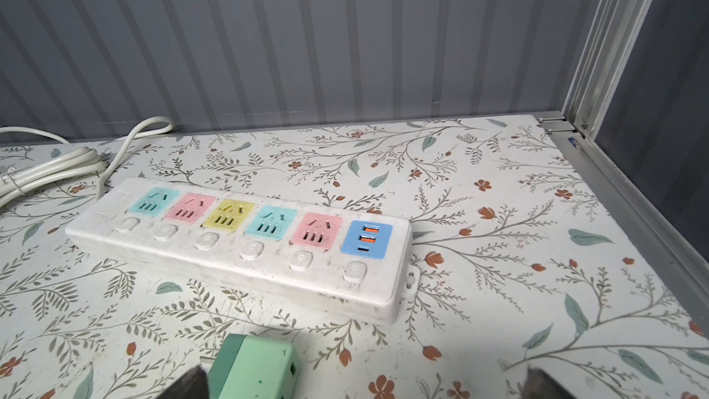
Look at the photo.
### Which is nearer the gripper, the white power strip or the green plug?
When the green plug and the white power strip are compared by distance to the fingertips, the closer is the green plug.

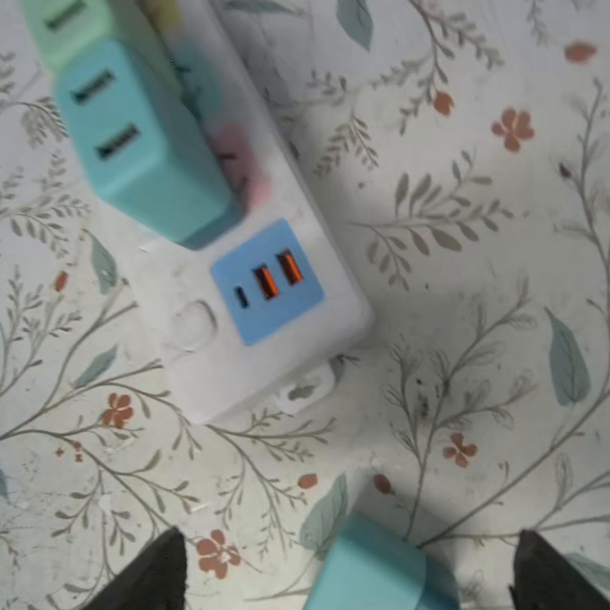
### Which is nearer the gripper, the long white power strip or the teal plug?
When the teal plug and the long white power strip are compared by distance to the fingertips, the closer is the teal plug.

